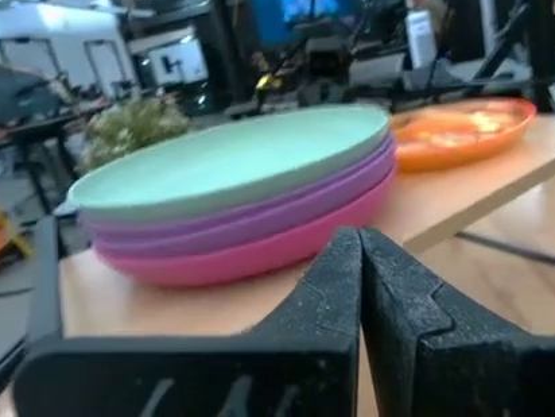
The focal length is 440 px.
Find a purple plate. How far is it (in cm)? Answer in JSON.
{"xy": [255, 226], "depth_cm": 18.9}
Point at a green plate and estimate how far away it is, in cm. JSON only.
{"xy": [233, 165], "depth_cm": 33.0}
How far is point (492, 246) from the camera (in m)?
0.478
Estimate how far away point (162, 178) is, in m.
0.308
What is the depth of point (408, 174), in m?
0.316
